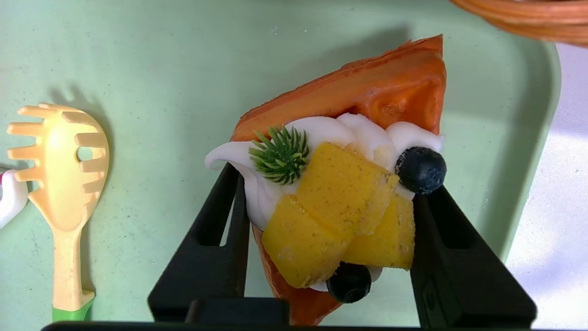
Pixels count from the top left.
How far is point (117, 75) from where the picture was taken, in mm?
142 millimeters
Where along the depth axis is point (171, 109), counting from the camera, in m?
0.14 meters
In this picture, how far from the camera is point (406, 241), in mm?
94 millimeters
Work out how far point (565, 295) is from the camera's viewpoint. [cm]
14 centimeters
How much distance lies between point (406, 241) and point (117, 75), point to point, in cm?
15 centimeters
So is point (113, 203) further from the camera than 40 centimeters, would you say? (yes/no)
No
